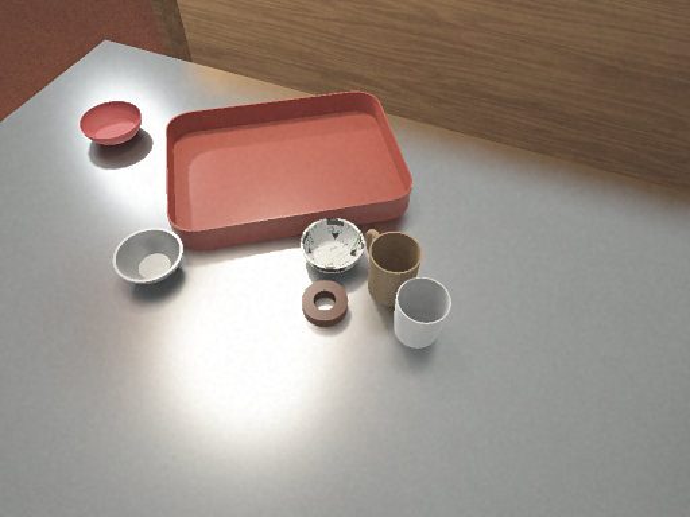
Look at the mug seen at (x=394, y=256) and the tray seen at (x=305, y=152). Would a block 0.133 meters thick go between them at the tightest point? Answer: no
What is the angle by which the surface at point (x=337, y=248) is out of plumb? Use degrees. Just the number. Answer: 88
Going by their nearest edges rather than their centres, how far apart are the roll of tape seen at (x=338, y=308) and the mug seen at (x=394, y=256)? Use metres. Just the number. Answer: 0.035
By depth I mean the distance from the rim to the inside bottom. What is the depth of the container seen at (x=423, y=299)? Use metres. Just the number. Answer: 0.073
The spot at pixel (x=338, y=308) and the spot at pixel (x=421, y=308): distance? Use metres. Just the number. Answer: 0.118
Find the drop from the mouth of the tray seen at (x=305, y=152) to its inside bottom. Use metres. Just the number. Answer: 0.044
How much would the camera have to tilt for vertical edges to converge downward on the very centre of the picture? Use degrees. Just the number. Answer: 36
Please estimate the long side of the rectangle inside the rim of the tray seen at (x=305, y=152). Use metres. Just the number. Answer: 0.383
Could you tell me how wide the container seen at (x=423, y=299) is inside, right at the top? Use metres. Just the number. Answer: 0.066
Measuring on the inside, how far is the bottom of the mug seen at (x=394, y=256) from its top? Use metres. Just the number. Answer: 0.079
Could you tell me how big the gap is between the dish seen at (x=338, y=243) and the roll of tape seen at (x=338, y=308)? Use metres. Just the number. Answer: 0.013
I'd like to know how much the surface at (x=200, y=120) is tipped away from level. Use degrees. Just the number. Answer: 90
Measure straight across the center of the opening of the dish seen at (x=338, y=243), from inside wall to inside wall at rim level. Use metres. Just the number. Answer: 0.089
